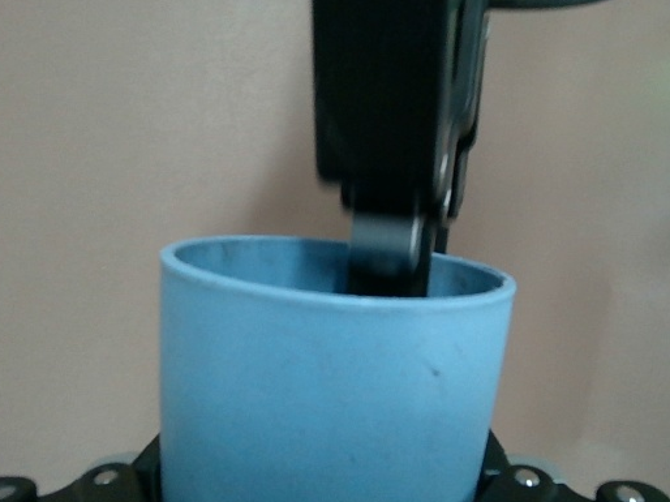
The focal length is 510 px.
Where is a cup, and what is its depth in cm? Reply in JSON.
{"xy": [327, 412], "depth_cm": 8.8}
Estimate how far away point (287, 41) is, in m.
0.48
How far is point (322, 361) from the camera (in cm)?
8.6
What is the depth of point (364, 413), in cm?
8.9
